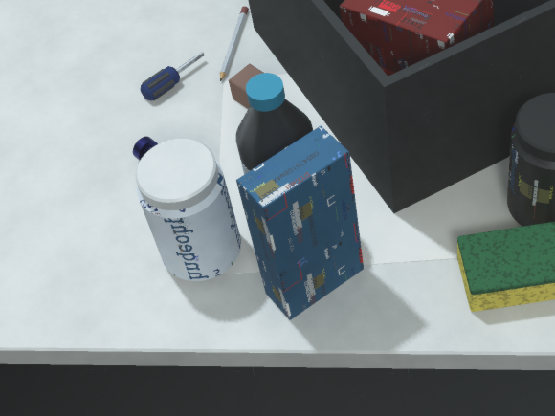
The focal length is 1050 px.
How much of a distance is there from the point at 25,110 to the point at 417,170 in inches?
17.31

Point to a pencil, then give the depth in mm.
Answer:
[233,42], 1128 mm

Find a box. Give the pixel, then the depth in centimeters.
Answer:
(414,12), 93.1 centimeters

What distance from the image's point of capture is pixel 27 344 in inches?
36.94

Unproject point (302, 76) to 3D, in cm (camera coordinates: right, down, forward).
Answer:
(2.5, -13.2, 105.0)

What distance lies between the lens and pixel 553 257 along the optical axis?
0.880 m

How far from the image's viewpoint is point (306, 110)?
1064 millimetres

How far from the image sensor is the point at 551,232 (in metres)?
0.895

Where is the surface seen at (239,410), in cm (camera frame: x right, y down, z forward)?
(-6.8, 36.4, 189.1)

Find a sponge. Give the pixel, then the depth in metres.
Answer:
[517,266], 0.880 metres

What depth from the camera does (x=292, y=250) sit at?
0.847 meters

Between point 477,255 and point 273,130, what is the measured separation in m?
0.207

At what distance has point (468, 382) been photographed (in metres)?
1.866

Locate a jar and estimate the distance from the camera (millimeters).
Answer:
[188, 208], 871 millimeters

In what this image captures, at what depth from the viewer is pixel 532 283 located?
869 millimetres

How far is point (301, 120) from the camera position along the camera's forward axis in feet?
2.826
